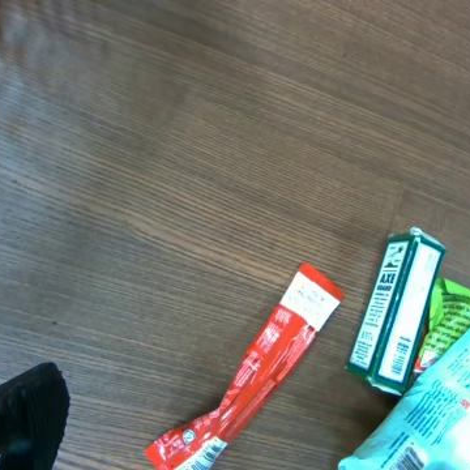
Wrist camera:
Query: Quick check: width of the green box at (396, 320)?
A) 0.014 meters
B) 0.023 meters
C) 0.058 meters
D) 0.036 meters
Result: D)
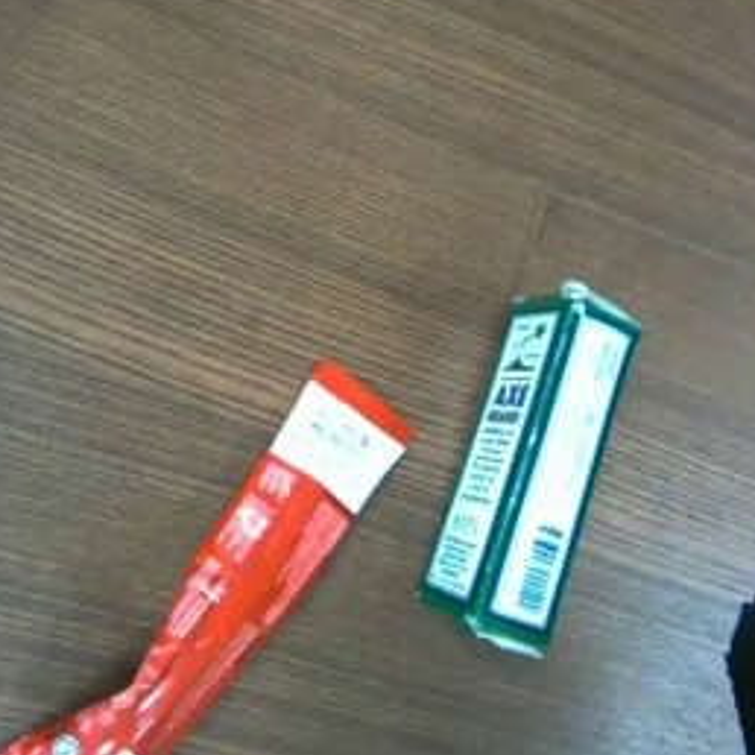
Query: Quick check: width of the narrow green box at (542, 431)?
A) 0.035 meters
B) 0.065 meters
C) 0.123 meters
D) 0.230 meters
Result: A)
